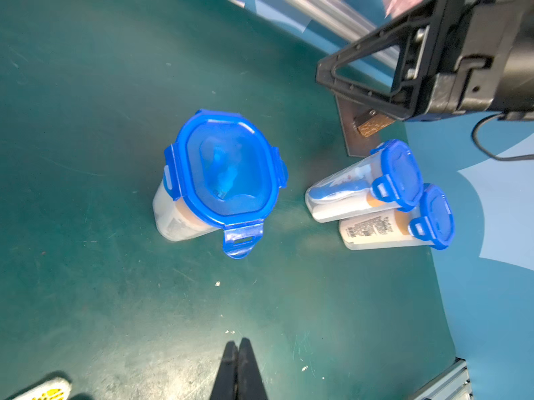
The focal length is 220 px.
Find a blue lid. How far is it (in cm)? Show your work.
Position in the image: (227, 170)
Opposite edges: (180, 129), (266, 215)
Apparent span = sqrt((266 - 180)**2 + (215 - 129)**2) = 122 px
Real span ~ 8.2 cm
Depth = focal length * real span / apparent span = 220 * 8.2 / 122 = 14.8 cm
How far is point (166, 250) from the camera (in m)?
0.268
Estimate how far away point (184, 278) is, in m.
0.273
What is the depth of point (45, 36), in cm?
24.4
